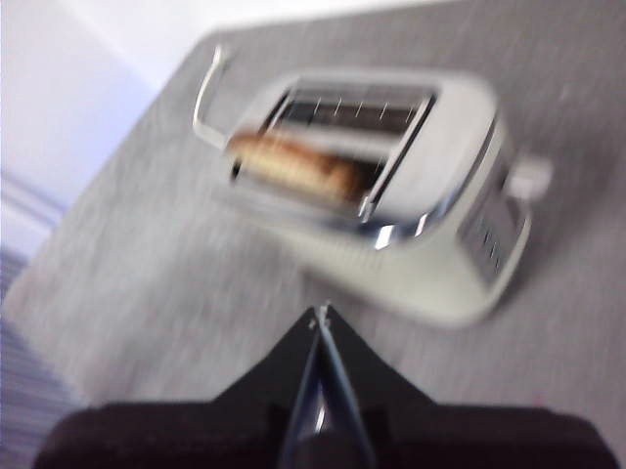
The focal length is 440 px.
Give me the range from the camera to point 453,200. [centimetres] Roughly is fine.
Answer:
roughly 28 centimetres
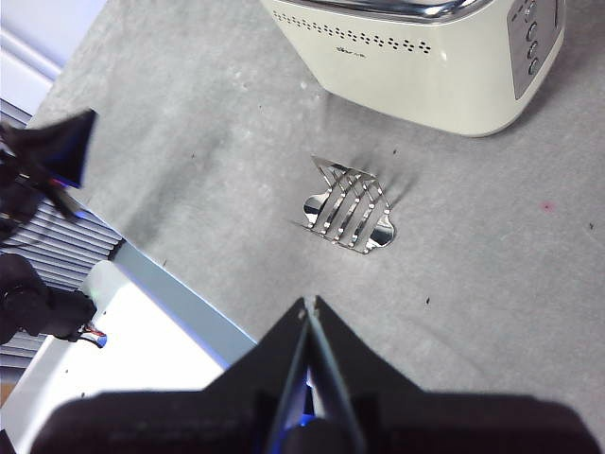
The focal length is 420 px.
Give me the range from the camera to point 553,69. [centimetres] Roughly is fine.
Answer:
roughly 41 centimetres
